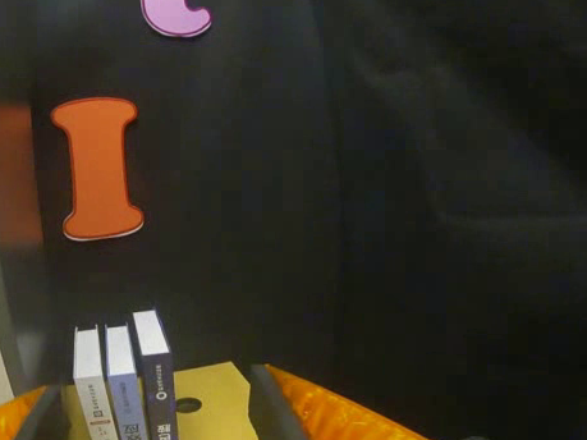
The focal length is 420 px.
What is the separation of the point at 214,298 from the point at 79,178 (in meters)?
0.384

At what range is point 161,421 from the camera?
427 millimetres

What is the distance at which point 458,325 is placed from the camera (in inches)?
30.65

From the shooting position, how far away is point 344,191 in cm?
94.2

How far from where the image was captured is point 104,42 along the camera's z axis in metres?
0.627

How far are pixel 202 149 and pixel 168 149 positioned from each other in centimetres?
6.9

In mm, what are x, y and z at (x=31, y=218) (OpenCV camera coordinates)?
(-315, -1, 417)

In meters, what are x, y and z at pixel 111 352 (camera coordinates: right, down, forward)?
(-0.210, 0.189, 0.436)

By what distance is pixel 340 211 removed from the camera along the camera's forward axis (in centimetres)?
95.2

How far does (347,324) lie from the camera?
97.0 cm

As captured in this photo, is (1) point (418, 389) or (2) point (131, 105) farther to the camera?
(1) point (418, 389)

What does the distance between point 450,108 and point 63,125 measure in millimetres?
729

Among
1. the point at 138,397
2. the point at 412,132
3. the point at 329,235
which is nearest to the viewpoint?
the point at 138,397

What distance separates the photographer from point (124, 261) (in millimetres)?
696

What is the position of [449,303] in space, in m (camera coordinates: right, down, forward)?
(0.339, 0.189, 0.793)

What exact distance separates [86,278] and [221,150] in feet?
1.255

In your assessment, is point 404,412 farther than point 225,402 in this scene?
Yes

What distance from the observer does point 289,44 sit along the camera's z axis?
2.743 ft

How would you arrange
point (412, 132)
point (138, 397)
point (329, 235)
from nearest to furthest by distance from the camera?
point (138, 397), point (412, 132), point (329, 235)

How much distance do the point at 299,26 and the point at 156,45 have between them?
35.0 centimetres

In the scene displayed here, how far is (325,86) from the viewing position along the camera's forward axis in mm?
891

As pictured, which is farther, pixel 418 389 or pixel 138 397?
pixel 418 389

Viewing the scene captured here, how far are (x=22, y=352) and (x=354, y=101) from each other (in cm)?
83.8
